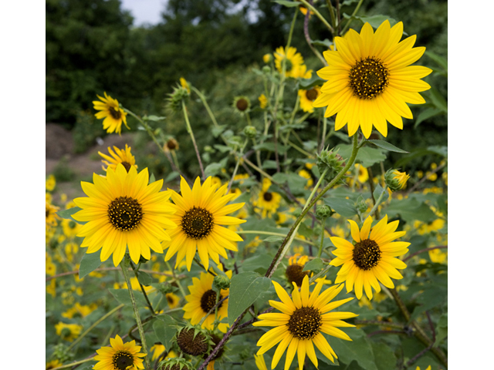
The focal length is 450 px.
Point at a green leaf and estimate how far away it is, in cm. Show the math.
Position in the image: (245, 292)
Opposite edges: (228, 323), (258, 274)
Apparent size = √((258 - 228)² + (323 - 274)²) = 57 px
Real size ≈ 4.3 cm
Distance from the camera = focal length · real size / apparent size = 450 · 4.3 / 57 = 33.9 cm
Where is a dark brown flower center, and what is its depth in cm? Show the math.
Position in the image: (368, 78)
Opposite edges: (358, 96), (379, 59)
Apparent size = √((379 - 358)² + (96 - 59)²) = 43 px
Real size ≈ 3.2 cm
Distance from the camera = focal length · real size / apparent size = 450 · 3.2 / 43 = 33.5 cm
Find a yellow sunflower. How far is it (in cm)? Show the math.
Position in the image: (373, 79)
Opposite edges: (336, 128), (402, 23)
Apparent size = √((402 - 336)² + (128 - 23)²) = 124 px
Real size ≈ 9.4 cm
Distance from the camera = focal length · real size / apparent size = 450 · 9.4 / 124 = 34.1 cm
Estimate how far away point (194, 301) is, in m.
0.451
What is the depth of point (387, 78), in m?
0.350
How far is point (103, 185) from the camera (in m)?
0.349
